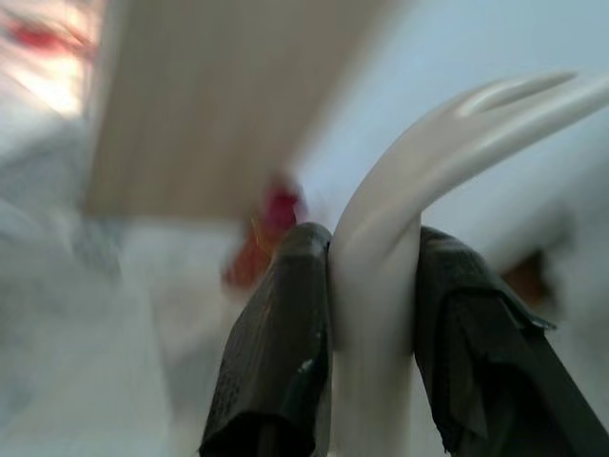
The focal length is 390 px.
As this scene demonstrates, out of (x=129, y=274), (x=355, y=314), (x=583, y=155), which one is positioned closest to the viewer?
(x=355, y=314)

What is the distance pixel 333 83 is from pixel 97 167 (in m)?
0.561

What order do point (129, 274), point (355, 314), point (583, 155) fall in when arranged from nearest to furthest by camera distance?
1. point (355, 314)
2. point (583, 155)
3. point (129, 274)

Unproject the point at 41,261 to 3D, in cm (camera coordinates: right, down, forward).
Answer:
(-62.5, 9.2, 91.5)

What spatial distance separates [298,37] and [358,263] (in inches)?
32.62

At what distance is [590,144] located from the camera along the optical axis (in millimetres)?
712

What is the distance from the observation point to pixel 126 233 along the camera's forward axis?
104.7 cm

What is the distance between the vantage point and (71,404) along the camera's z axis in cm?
82.0

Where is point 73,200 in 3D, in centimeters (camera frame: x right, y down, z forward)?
(-60.4, -5.9, 100.8)

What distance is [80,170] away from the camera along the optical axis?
103.1cm

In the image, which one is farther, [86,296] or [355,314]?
[86,296]

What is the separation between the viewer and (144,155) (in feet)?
2.847

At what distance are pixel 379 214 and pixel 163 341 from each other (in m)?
0.977

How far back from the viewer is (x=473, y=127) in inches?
2.56

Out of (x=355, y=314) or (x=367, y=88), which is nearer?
(x=355, y=314)

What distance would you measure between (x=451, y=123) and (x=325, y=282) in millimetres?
36

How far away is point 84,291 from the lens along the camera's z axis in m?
0.922

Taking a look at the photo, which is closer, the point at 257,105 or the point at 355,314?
the point at 355,314

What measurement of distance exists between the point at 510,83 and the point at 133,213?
3.393ft

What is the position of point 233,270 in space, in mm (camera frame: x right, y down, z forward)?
(-186, 126, 1014)

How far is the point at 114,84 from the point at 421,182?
882mm

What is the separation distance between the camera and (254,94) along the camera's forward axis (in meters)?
0.840

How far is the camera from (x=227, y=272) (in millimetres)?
1043
